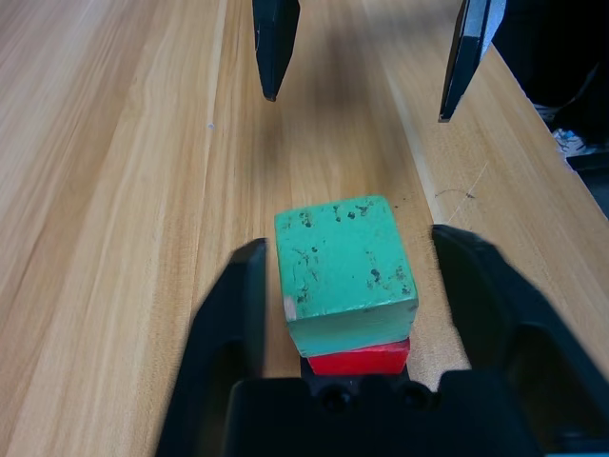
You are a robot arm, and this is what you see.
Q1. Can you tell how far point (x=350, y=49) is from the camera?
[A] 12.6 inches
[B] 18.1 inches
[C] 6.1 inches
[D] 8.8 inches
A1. A

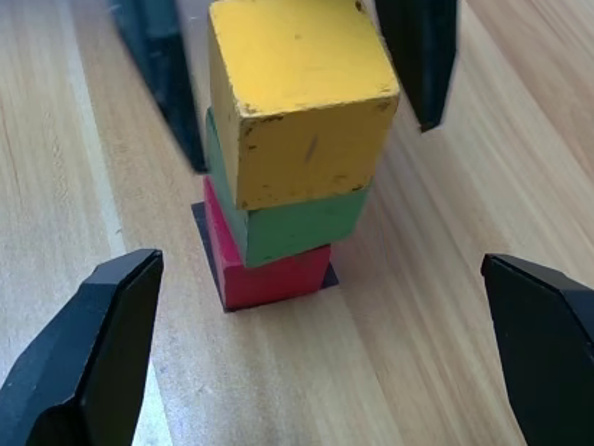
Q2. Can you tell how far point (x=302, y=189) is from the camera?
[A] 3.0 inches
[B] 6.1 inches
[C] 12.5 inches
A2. B

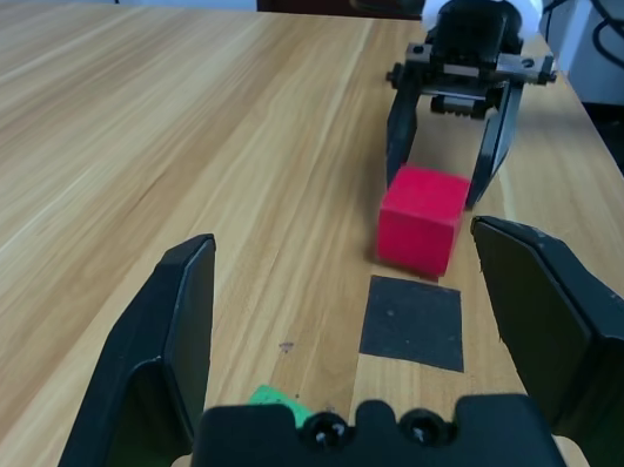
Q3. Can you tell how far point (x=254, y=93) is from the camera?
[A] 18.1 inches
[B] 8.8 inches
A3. A

